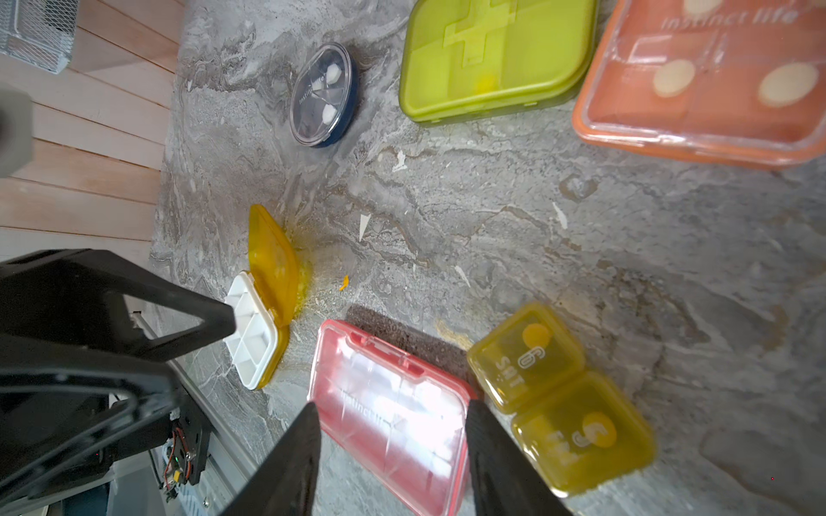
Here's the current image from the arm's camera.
Of the yellow pillbox seen at (272, 263) and the small olive pillbox seen at (558, 401), how many sit further right in the photo than the small olive pillbox seen at (558, 401): none or one?
None.
If the yellow pillbox seen at (272, 263) is pushed straight away from the small olive pillbox seen at (558, 401), which way does the yellow pillbox seen at (272, 263) slide in the image, left or right?
Left.
Reading the image from its top edge downward, does the small olive pillbox seen at (558, 401) come after the orange pillbox seen at (702, 80)?
Yes.
To touch the lime-olive pillbox seen at (491, 58), would the camera have to travel farther than the yellow pillbox seen at (272, 263) is from it?
No.
Holding the lime-olive pillbox seen at (491, 58) still, which way must the gripper be shifted, right or left as the camera sees it, to end up at the lime-olive pillbox seen at (491, 58)?
Right.
Measuring sideways from the orange pillbox seen at (702, 80), which edge of the frame, left or right, could a ruler reach in the shortest distance?
Right.
